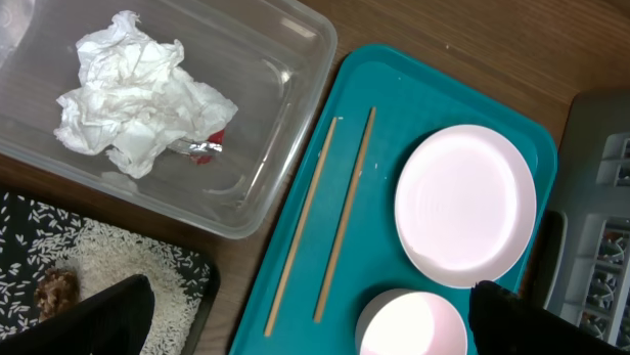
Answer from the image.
### Please report the distance between the lens and the spot at pixel (461, 240). In mm, please.
394 mm.

### What's the distance from my viewpoint to the spot at pixel (444, 12) (mm)?
396 mm.

### In terms of distance from the camera, by what margin does the spot at pixel (489, 118) exceed the spot at pixel (229, 310) (mm)?
73 mm.

### What is the depth value of the spot at pixel (107, 96) (mm)?
263 mm.

### What's farther from the viewpoint: the spot at pixel (154, 77) or the spot at pixel (340, 257)?
The spot at pixel (340, 257).

